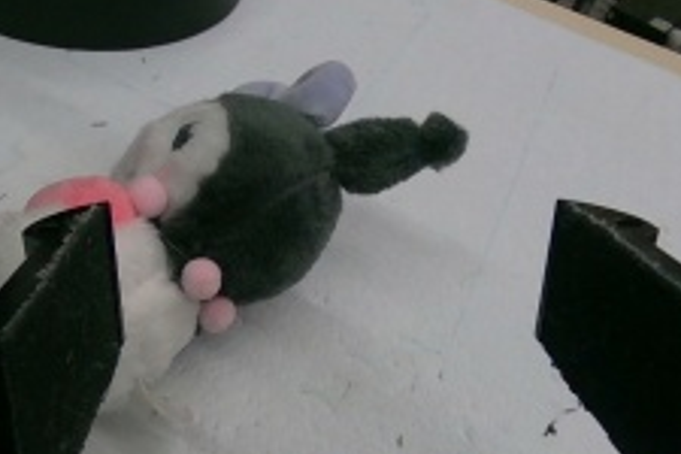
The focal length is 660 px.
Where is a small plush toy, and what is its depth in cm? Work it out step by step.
Location: (231, 177)
Edge pixels: (152, 124), (268, 294)
Apparent size = sqrt((268 - 152)^2 + (294 - 124)^2) = 206 px
Actual size: about 5.3 cm
Distance from the camera = focal length * actual size / apparent size = 660 * 5.3 / 206 = 17.0 cm
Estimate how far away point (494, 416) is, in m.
0.19
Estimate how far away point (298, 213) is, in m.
0.16
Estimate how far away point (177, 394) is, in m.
0.18
